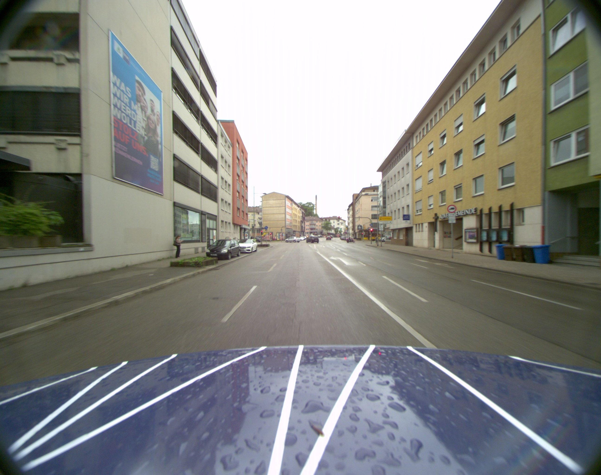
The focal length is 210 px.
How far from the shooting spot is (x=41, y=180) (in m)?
7.52

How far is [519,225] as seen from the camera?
1273 cm

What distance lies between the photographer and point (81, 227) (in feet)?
28.1

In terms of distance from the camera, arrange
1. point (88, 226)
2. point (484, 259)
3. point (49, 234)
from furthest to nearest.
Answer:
point (484, 259) > point (88, 226) > point (49, 234)

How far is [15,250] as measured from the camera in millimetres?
6336

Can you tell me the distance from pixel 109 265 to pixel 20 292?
3275 millimetres

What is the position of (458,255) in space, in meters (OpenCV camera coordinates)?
(12.97, 1.25, 17.49)

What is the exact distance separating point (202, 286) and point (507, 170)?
20351 millimetres

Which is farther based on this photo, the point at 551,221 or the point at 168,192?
the point at 168,192

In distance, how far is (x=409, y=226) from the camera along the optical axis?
2931 cm

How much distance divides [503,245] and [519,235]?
1298 millimetres

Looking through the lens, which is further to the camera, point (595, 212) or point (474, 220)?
point (474, 220)

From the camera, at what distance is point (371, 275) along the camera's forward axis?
8.68 metres

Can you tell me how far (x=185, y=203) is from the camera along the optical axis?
55.9 feet

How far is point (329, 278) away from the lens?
27.4ft

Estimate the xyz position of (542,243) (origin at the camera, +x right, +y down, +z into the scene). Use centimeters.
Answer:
(1273, 19, 1114)

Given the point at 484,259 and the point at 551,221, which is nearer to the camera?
the point at 551,221

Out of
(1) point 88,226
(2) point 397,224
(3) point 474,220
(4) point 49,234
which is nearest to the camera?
(4) point 49,234

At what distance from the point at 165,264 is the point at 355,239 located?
71232 mm

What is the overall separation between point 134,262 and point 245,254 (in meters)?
9.99

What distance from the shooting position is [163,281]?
8101mm

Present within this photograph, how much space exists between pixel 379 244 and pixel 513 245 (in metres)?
25.8

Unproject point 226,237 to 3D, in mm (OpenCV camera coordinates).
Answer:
(-10005, -369, 28037)
